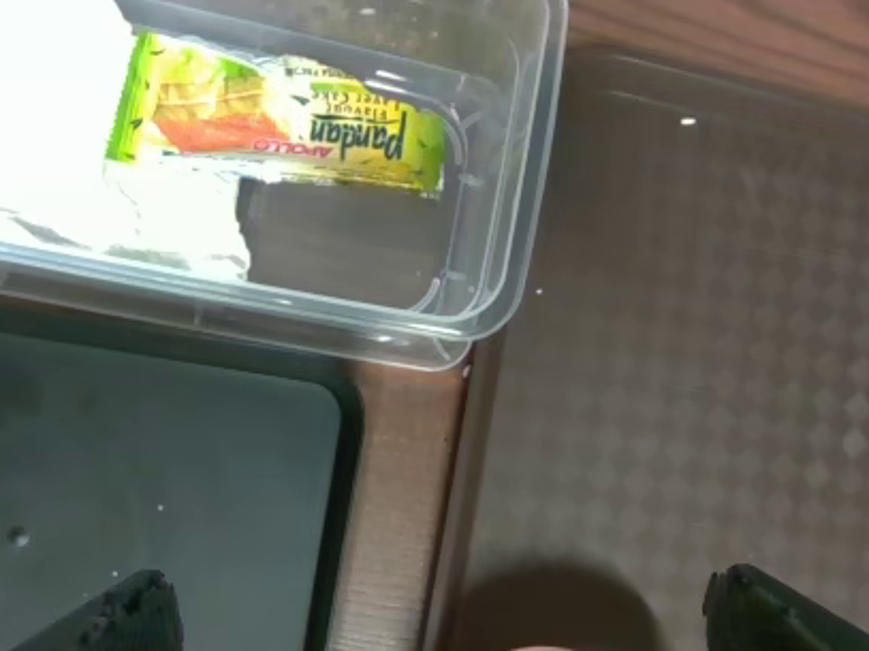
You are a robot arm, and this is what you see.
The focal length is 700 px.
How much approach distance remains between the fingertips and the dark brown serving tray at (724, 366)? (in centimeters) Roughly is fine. Still 23 cm.
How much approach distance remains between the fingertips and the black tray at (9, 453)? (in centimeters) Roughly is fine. Still 17 cm.
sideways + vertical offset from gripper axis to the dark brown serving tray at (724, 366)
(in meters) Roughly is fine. Move the gripper 0.14 m to the right and 0.08 m down.
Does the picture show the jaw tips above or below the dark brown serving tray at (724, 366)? In the picture, the jaw tips are below the dark brown serving tray at (724, 366).
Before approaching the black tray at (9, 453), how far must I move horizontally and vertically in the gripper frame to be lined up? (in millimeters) The alignment correction needed for the black tray at (9, 453) in the tool frame is 182 mm to the left and 92 mm down.
